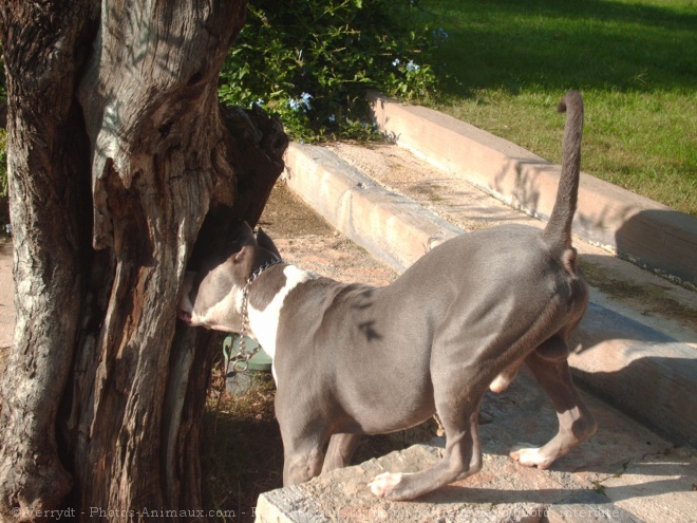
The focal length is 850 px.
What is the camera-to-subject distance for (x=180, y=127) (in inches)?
131

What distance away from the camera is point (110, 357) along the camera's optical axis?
3686mm

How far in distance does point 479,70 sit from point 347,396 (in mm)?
6380

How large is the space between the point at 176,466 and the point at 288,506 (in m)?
0.99

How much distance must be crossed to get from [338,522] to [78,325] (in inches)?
56.5

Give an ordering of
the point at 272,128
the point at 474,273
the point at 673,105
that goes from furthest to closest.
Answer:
the point at 673,105 > the point at 272,128 > the point at 474,273

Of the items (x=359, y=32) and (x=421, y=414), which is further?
(x=359, y=32)

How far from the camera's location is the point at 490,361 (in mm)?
3232

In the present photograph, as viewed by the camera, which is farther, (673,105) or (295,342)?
(673,105)

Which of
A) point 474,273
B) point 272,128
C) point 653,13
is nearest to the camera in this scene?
point 474,273

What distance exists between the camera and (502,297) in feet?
10.4

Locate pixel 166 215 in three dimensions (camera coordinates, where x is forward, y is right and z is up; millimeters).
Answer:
(3516, -753, 192)

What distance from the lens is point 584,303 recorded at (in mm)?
3293

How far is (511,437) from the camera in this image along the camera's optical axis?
4.02 metres

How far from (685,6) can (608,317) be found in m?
11.5

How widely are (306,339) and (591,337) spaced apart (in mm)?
1641

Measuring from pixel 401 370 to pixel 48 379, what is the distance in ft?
5.10

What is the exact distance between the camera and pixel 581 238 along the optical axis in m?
6.05

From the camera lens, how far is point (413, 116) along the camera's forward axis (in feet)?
25.5

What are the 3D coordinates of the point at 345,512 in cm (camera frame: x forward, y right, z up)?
(339, -1, -100)

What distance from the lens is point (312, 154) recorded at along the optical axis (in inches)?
296

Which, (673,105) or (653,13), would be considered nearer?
(673,105)

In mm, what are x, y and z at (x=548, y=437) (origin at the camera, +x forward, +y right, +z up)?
(4035, 950, -837)
